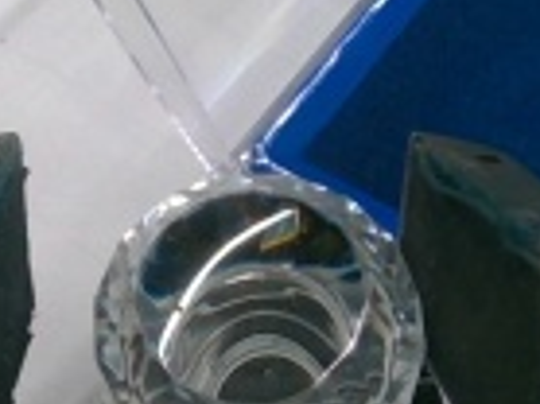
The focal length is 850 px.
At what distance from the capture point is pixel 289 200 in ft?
0.303

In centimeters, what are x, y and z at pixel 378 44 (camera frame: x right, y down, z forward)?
(2.0, -3.0, 16.9)

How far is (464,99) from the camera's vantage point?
16.3cm

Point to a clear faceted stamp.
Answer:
(254, 324)

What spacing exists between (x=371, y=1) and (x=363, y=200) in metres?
0.044

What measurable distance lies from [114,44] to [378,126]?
0.068 metres

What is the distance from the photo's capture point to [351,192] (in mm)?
154

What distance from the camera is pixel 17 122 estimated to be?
183mm

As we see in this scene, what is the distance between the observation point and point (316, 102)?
16.3cm

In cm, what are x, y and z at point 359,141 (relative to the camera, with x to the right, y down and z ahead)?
(1.6, -1.1, 15.9)

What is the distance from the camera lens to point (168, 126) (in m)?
0.181

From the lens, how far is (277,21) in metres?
0.194

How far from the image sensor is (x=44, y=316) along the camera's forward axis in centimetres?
16.0
